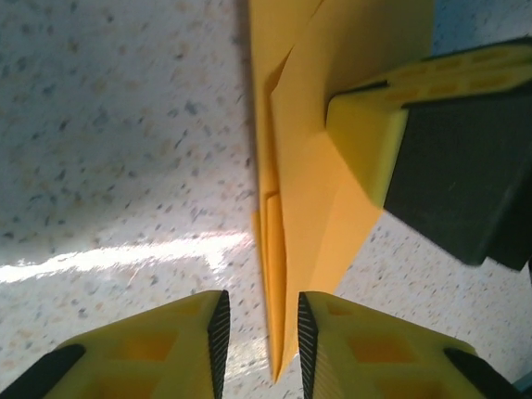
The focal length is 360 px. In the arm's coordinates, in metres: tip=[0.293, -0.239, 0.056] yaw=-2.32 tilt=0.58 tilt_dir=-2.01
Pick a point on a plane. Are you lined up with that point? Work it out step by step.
Plane: at (351, 46)
Spot straight below the gripper: (197, 238)
Gap right in the image ≈ 0.065 m
Gap up in the image ≈ 0.066 m
Image right, in the arm's axes = (cos(yaw), sin(yaw)) = (cos(-2.32), sin(-2.32)) = (-0.681, -0.732)
Image up, in the arm's axes = (-sin(yaw), cos(yaw)) = (0.732, -0.681)
Move = gap right × image right + gap up × image up = 0.065 × (-0.681, -0.732) + 0.066 × (0.732, -0.681) = (0.004, -0.093) m
Goal = tip + move = (0.293, -0.239) + (0.004, -0.093) = (0.297, -0.332) m
Distance to move = √(0.004² + (-0.093)²) = 0.093 m
Lined up (within 0.02 m)? 0.093 ≥ 0.02, so no
